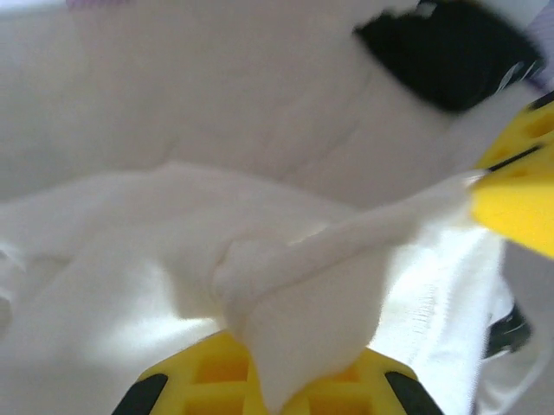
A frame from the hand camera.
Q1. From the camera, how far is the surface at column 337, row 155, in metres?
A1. Approximately 0.38 metres.

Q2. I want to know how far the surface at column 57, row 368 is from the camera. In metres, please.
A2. Approximately 0.23 metres.

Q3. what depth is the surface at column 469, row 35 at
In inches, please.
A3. Approximately 19 inches.

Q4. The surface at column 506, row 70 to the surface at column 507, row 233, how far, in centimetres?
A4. Approximately 48 centimetres.

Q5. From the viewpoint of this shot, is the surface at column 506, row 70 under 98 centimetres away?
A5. Yes.

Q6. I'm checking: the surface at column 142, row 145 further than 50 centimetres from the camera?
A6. No.

